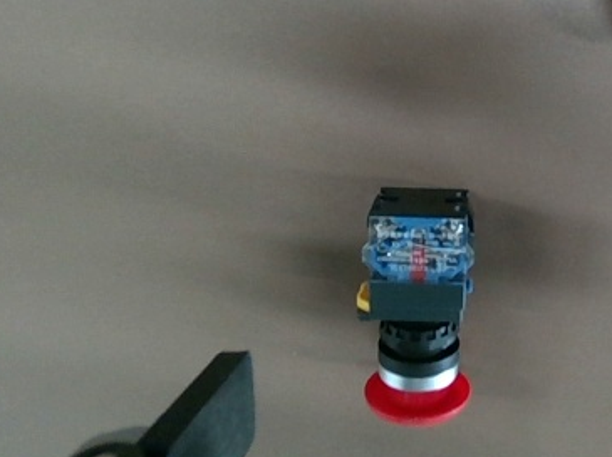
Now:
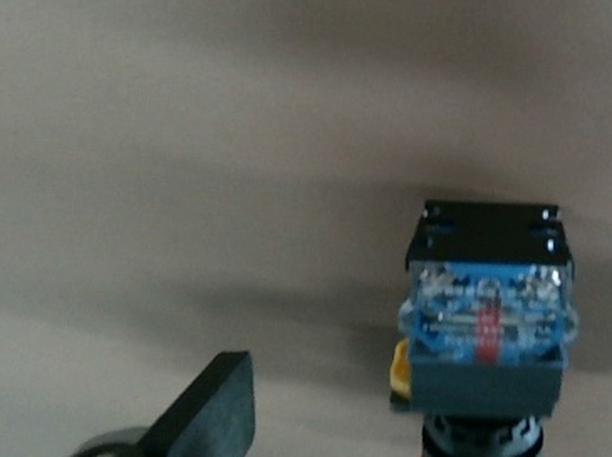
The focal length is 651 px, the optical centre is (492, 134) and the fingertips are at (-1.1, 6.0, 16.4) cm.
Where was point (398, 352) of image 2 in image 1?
[363, 283]
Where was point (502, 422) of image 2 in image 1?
[428, 326]
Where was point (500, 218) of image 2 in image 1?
[428, 193]
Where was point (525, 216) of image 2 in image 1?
[445, 194]
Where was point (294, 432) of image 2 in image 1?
[286, 354]
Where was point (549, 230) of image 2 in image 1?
[458, 202]
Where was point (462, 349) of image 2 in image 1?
[402, 274]
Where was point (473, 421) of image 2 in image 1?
[410, 324]
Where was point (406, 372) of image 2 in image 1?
[367, 294]
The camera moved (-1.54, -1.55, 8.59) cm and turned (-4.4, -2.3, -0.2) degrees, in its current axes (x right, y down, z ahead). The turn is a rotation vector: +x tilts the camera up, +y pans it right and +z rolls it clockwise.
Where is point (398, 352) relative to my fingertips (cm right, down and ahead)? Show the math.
Match in image 1: (363, 283)
Lens distortion: small
With the camera's turn undone = (363, 283) rotated by (4.4, 2.3, 0.2) degrees = (391, 230)
Parallax in y = 230 - 352 = -122 px
Pixels from centre = 230 - 134 = 96 px
Depth = (focal length × move down - pixels from centre × move ahead) / parallax = (651 × (-1.55) - 96 × 8.59) / (-122) = (-1009.05 - 824.64) / (-122) = -1833.69 / (-122) = 15.0 cm
Right of the camera = (x - centre x) × depth / focal length = (398 - 492) × 15.0 / 651 = -2.2 cm
Down from the camera = (y - centre y) × depth / focal length = (352 - 134) × 15.0 / 651 = 5.0 cm
From the fingertips = (right, down, depth) - fingertips = (-2.2, 5.0, 15.0) - (-1.1, 6.0, 16.4) = (-1.1, -1.0, -1.4) cm
If I closed now, would that point be between the fingertips? maybe
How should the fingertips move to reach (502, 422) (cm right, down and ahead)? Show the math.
Match in image 1: (428, 326)
Lens distortion: small
With the camera's turn undone = (428, 326) rotated by (4.4, 2.3, 0.2) degrees = (455, 272)
Parallax in y = 272 - 422 = -150 px
Pixels from centre = 272 - 134 = 138 px
Depth = (focal length × move down - pixels from centre × move ahead) / parallax = (651 × (-1.55) - 138 × 8.59) / (-150) = (-1009.05 - 1185.42) / (-150) = -2194.47 / (-150) = 14.6 cm
Right of the camera = (x - centre x) × depth / focal length = (502 - 492) × 14.6 / 651 = 0.2 cm
Down from the camera = (y - centre y) × depth / focal length = (422 - 134) × 14.6 / 651 = 6.5 cm
From the fingertips = (right, down, depth) - fingertips = (0.2, 6.5, 14.6) - (-1.1, 6.0, 16.4) = (1.3, 0.5, -1.8) cm
If I closed now, would that point be between the fingertips? yes
